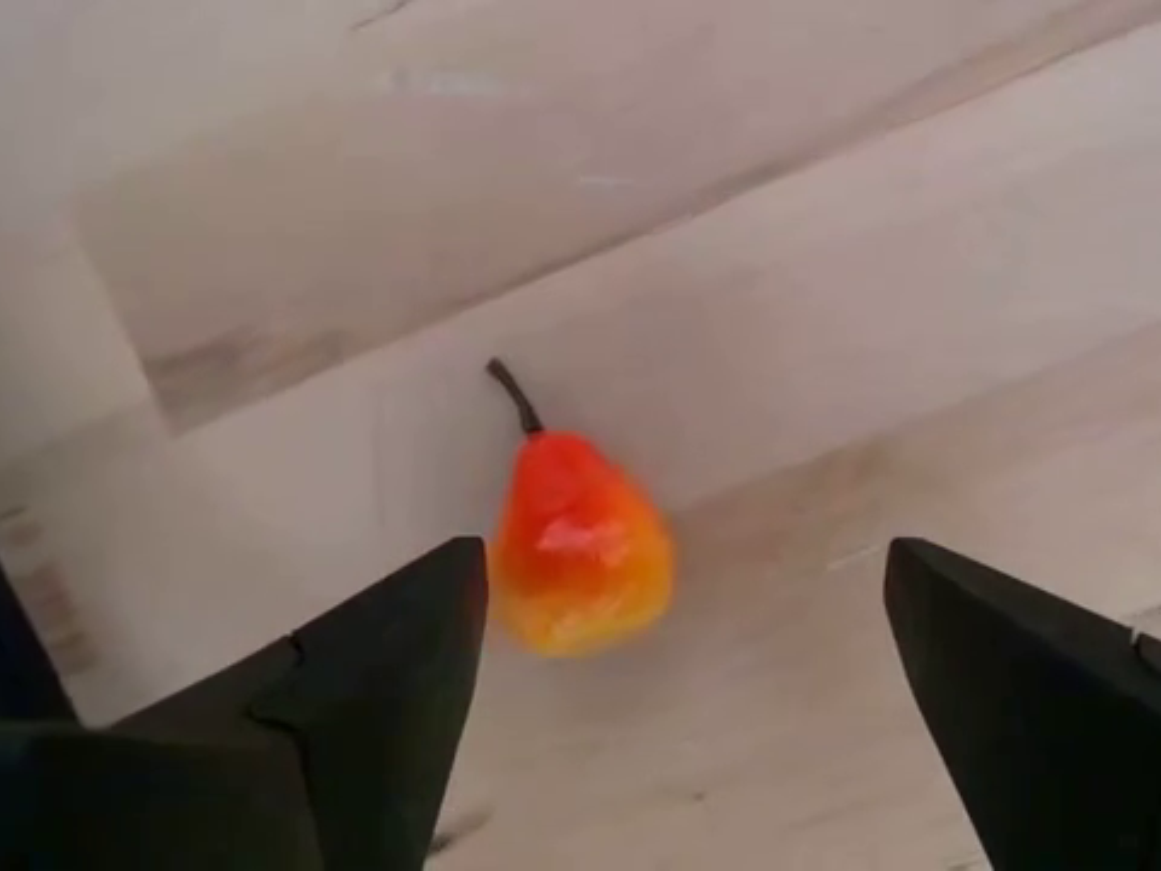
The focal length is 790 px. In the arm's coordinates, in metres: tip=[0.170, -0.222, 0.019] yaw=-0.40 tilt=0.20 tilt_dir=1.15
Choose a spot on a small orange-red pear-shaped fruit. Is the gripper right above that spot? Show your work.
Small orange-red pear-shaped fruit: pixel (576, 545)
Going straight down, the gripper lands at: (676, 520)
Error right in the image ≈ -0.016 m
Error up in the image ≈ 0.003 m
Image right, in the arm's axes = (cos(yaw), sin(yaw)) = (cos(-0.40), sin(-0.40)) = (0.921, -0.389)
Image up, in the arm's axes = (-sin(yaw), cos(yaw)) = (0.389, 0.921)
Move = error right · image right + error up · image up = -0.016 · (0.921, -0.389) + 0.003 · (0.389, 0.921) = (-0.014, 0.009) m
Goal = tip + move = (0.170, -0.222) + (-0.014, 0.009) = (0.156, -0.213) m
Length of the move = √((-0.014)² + 0.009²) = 0.017 m
Lined up (within 0.02 m)? 0.017 < 0.02, so yes
